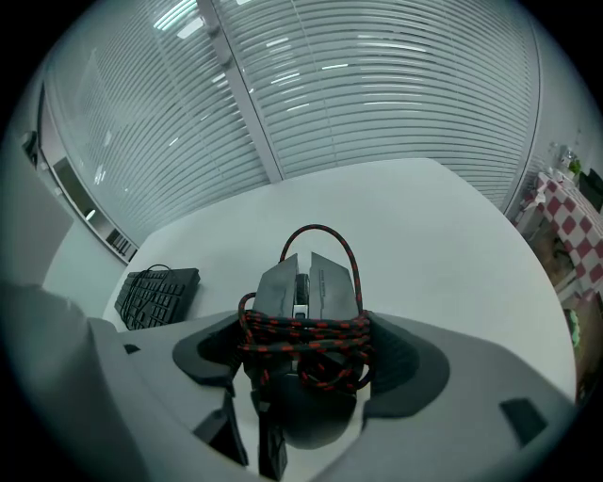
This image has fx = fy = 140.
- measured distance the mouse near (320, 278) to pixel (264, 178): 37.5 centimetres
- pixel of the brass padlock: Not found
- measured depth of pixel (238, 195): 38.4 centimetres
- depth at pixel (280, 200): 29.6 centimetres
